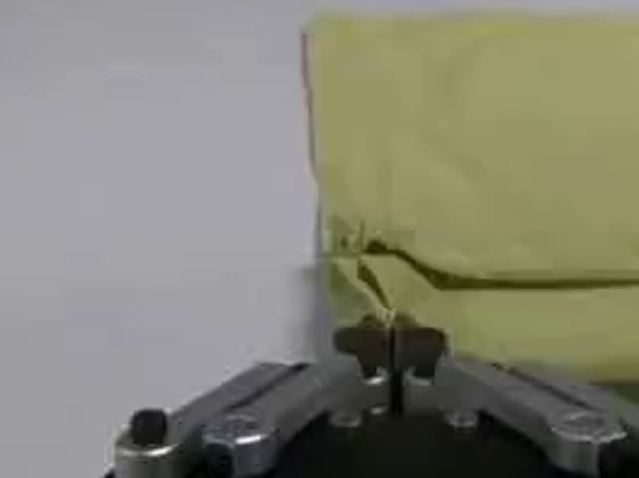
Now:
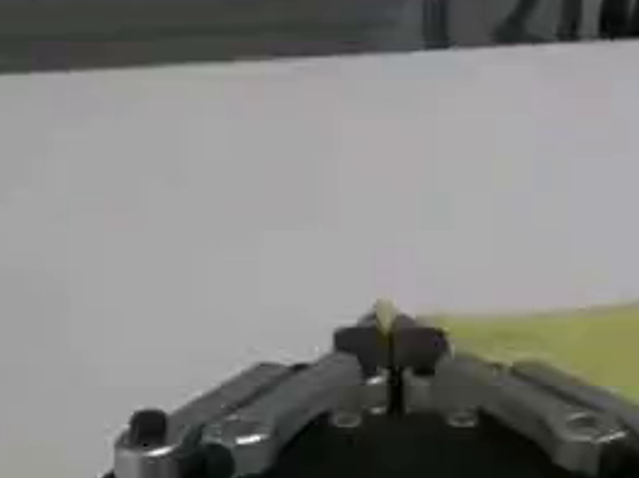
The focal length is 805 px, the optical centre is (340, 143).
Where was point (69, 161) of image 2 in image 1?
out of view
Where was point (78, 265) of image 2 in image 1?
[190, 24]
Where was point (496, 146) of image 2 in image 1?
out of view
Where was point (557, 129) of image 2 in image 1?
out of view
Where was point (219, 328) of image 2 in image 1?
[263, 44]
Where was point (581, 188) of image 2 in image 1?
out of view
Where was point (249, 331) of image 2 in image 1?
[278, 45]
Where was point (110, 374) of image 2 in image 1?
[205, 57]
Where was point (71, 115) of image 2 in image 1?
out of view
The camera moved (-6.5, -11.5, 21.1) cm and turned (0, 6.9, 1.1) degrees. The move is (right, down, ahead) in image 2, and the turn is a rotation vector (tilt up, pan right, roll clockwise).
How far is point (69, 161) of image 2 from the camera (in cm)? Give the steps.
Same point in image 1: out of view, so can't triangulate
Estimated depth ~ 33.7 cm
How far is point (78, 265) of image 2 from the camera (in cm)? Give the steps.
Same point in image 1: (190, 24)
Lens distortion: small
Corrected for the turn = (190, 24) rotated by (0, -6.9, -1.1) degrees = (85, 24)
Parallax in y = 24 - 265 = -241 px
Pixels from centre = 24 - 143 = -119 px
Depth = (focal length * move down - pixels from centre * move ahead) / parallax = (805 * (-11.5) - (-119) * 21.1) / (-241) = (-9257.5 - (-2510.9)) / (-241) = -6746.6 / (-241) = 28.0 cm
